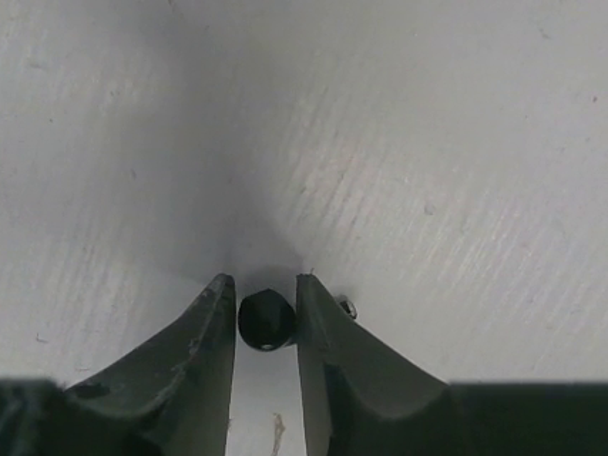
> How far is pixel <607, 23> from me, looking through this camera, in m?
Approximately 0.150 m
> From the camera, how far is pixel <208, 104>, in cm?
Approximately 13.7 cm
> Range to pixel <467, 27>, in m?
Approximately 0.144 m
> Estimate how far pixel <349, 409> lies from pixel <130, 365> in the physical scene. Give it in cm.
Approximately 3.8 cm
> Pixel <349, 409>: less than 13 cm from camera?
Yes
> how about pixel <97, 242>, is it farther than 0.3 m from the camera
No
